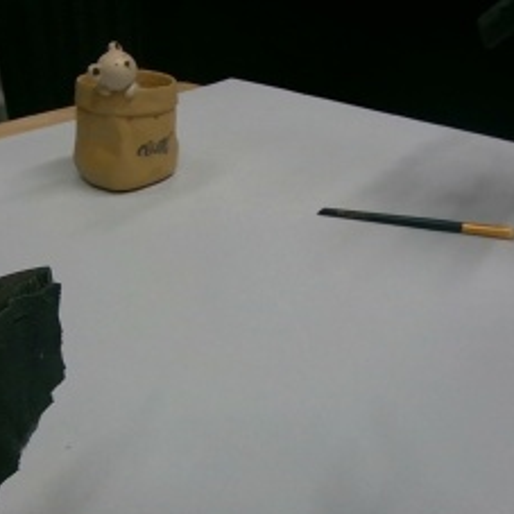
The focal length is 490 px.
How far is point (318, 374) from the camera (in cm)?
23.9
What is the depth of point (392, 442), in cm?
20.9
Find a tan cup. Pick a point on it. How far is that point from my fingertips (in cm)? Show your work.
Where the fingertips would meet: at (293, 304), depth ≈ 11.4 cm
Tan cup: at (125, 139), depth ≈ 36.7 cm
Forward = object depth − fingertip depth = 36.7 − 11.4 = 25.3 cm
Right of the fingertips ≈ -10.4 cm
Down from the fingertips ≈ -10.7 cm
Distance = √(forward² + right² + down²) = √(25.3² + (-10.4)² + (-10.7)²) = 29.4 cm
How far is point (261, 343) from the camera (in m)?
0.26
